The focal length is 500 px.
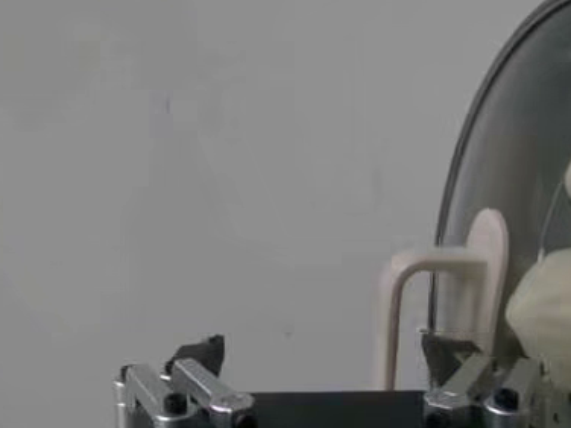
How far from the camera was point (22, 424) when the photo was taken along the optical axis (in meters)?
0.518

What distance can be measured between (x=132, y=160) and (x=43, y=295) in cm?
16.8

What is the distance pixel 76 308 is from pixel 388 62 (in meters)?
0.403

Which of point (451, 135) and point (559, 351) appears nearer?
point (559, 351)

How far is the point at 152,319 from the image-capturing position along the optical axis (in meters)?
0.510

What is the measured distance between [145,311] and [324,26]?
0.338 m

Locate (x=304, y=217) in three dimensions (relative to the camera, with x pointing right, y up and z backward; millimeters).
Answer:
(19, -4, -505)

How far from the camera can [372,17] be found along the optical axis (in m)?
0.497

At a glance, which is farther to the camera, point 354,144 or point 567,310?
point 354,144

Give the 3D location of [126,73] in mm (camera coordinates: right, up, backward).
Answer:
(-160, 141, -510)

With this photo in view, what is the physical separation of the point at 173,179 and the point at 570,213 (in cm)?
35.7

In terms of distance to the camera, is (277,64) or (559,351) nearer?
(559,351)

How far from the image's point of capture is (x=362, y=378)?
0.508 meters

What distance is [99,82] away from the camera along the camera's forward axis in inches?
20.12

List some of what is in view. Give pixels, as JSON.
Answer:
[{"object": "glass lid", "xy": [492, 172]}]

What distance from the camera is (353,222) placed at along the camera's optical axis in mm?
505

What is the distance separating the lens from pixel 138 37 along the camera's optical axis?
509 millimetres

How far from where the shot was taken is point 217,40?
503 mm
